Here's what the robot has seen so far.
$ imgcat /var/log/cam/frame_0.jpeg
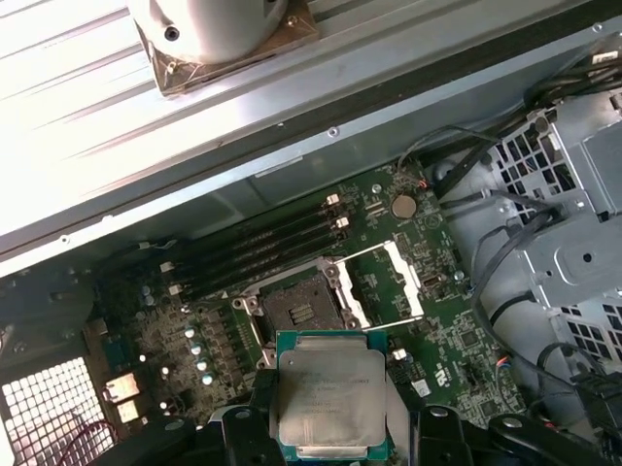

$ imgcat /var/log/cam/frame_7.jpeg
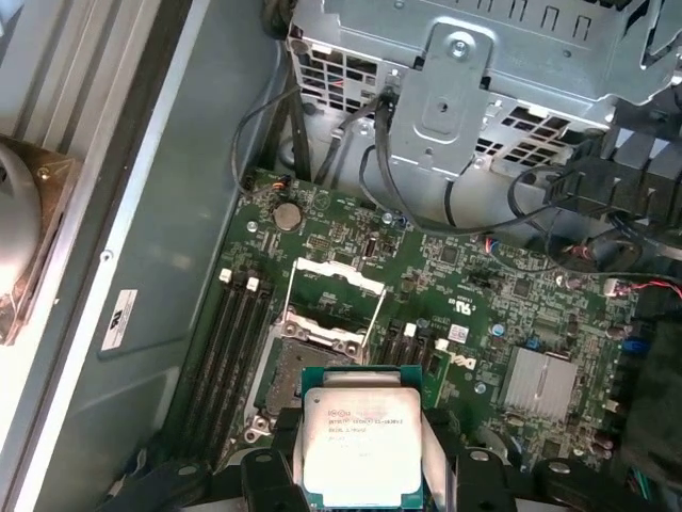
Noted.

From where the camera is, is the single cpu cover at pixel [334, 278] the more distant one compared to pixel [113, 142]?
Yes.
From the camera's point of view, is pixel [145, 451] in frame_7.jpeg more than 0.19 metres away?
Yes.
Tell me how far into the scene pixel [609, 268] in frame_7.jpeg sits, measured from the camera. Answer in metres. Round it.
Roughly 0.31 metres.
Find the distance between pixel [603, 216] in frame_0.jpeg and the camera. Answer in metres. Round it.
Roughly 0.25 metres.
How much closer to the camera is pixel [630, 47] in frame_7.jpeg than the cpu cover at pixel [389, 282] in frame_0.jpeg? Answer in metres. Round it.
0.11 metres.
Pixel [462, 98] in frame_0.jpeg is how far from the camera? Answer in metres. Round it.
Roughly 0.24 metres.
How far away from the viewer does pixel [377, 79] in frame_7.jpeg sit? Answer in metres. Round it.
Roughly 0.26 metres.
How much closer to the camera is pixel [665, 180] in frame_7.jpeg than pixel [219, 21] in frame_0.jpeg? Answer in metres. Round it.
0.08 metres.
